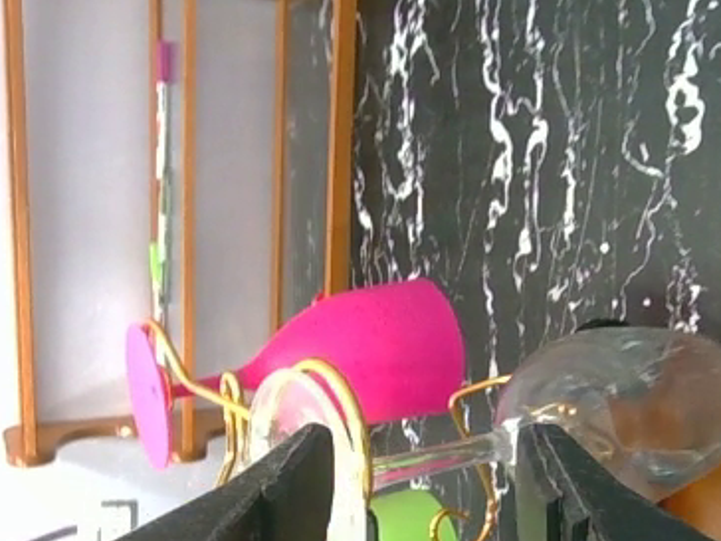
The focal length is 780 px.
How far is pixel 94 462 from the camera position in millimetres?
884

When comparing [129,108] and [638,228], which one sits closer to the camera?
[638,228]

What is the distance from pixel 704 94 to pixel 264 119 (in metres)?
0.593

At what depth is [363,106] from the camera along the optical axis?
0.767 metres

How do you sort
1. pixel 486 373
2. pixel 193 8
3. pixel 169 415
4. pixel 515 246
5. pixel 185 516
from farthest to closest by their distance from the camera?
pixel 193 8 → pixel 486 373 → pixel 515 246 → pixel 169 415 → pixel 185 516

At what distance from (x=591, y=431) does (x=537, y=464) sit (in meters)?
0.115

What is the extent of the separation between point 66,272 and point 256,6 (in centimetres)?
35.3

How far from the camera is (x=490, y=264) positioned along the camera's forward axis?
1.940 feet

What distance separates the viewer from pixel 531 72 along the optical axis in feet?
1.786

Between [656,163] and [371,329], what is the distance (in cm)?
19.4

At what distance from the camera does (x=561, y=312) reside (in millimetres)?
520

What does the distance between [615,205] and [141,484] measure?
2.159 feet

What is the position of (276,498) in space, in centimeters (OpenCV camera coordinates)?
(-1.2, 3.2, 10.8)

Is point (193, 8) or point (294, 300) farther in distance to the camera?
point (294, 300)

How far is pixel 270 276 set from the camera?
37.29 inches

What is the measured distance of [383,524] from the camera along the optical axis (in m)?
0.440

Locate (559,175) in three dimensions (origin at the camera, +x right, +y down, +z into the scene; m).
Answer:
(0.134, -0.064, 0.520)

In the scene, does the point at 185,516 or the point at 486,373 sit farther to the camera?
the point at 486,373

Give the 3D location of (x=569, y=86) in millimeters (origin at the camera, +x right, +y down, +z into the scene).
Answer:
(137, -121, 511)

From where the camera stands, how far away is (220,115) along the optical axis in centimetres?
90.5

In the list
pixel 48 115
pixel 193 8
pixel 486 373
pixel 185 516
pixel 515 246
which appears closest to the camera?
pixel 185 516

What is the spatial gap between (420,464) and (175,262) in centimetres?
64.6

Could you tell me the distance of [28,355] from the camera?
2.734ft
